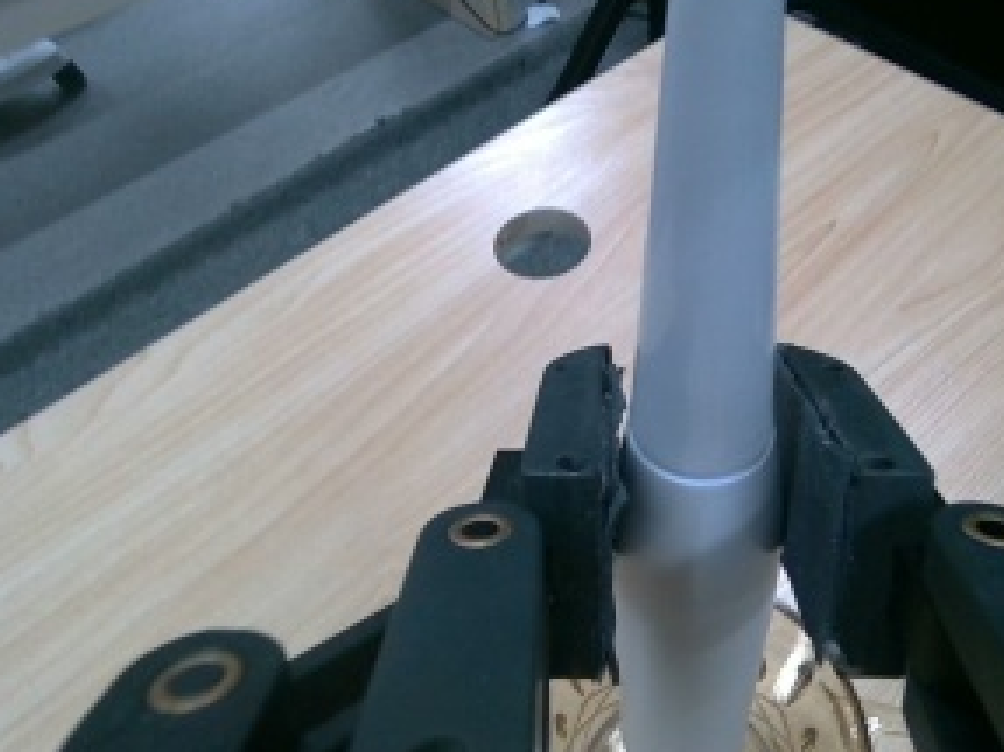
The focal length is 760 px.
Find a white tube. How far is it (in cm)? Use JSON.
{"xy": [694, 564], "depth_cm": 9.4}
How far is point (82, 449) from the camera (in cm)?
32.9
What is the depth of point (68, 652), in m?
0.278
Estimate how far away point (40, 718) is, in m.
0.265
